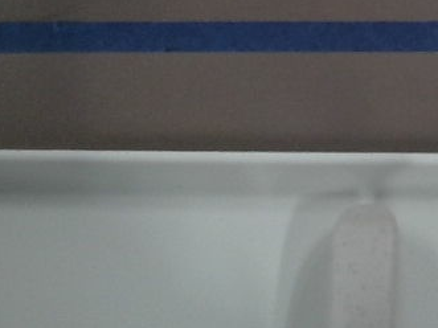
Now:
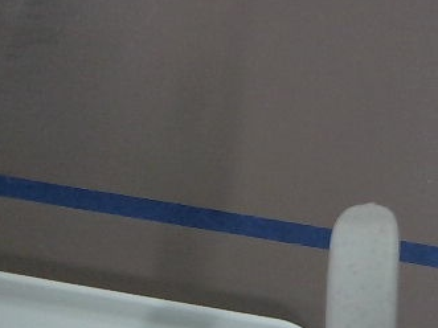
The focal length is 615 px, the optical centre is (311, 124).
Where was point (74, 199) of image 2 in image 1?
[162, 38]
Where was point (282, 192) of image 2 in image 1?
out of view
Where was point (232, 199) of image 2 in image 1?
[401, 0]
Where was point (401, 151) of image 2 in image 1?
out of view
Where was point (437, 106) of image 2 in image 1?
out of view
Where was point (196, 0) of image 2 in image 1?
out of view
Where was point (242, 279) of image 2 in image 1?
out of view
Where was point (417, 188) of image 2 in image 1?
out of view
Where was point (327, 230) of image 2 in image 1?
out of view
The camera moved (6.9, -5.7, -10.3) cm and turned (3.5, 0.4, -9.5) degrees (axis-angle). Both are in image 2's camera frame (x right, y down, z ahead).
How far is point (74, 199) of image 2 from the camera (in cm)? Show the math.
Same point in image 1: (162, 38)
Lens distortion: small
Without the rotation = (162, 38) rotated by (-3.5, -0.4, 9.5) degrees = (172, 52)
Shift in y = 52 − 199 = -147 px
Pixels from centre = 52 − 124 = -72 px
Depth = (focal length × move down − pixels from centre × move ahead) ÷ shift = (615 × (-5.7) − (-72) × (-10.3)) ÷ (-147) = (-3505.5 − 741.6) ÷ (-147) = -4247.1 ÷ (-147) = 28.9 cm
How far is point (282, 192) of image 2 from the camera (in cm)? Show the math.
Same point in image 1: out of view, so can't triangulate
Depth ≈ 29.7 cm
